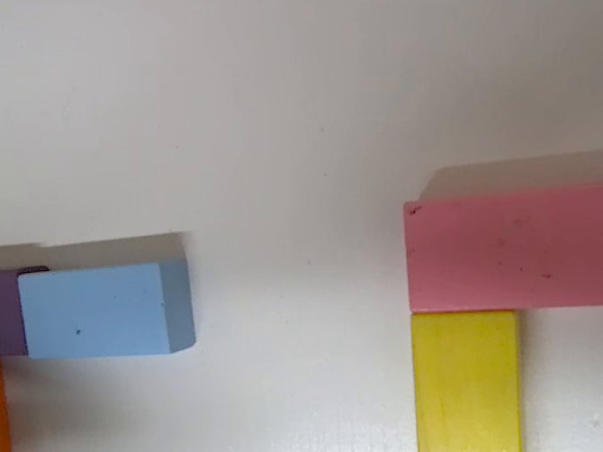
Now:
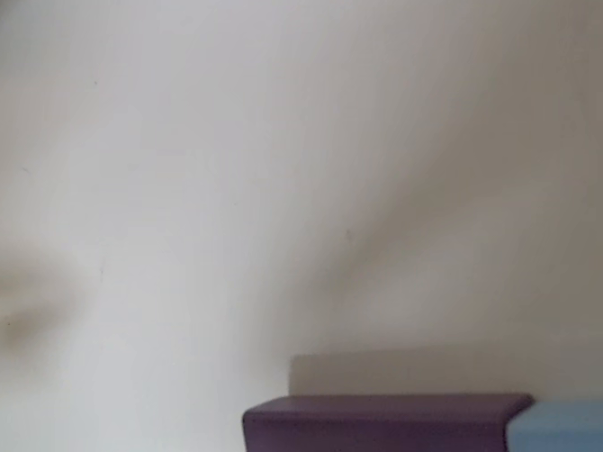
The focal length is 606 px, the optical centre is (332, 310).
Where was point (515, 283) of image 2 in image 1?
[34, 223]
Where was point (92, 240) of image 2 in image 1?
out of view
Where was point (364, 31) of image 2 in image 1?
out of view
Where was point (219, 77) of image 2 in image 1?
out of view
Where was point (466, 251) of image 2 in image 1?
[15, 205]
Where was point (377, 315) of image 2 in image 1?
out of view
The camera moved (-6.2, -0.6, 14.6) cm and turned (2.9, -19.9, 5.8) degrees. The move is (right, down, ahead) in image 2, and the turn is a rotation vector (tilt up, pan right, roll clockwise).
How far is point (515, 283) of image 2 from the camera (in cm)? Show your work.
Match in image 1: (34, 223)
Lens distortion: small
Without the rotation = (34, 223) rotated by (-2.9, 19.9, -5.8) degrees = (261, 279)
Parallax in x = 261 - 515 = -254 px
Pixels from centre = 261 - 332 = -71 px
Depth = (focal length * move right - pixels from centre * move ahead) / parallax = (606 * (-6.2) - (-71) * 14.6) / (-254) = (-3757.2 - (-1036.6)) / (-254) = -2720.6 / (-254) = 10.7 cm
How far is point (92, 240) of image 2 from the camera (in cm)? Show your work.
Match in image 1: out of view, so can't triangulate
Estimated depth ≈ 18.3 cm
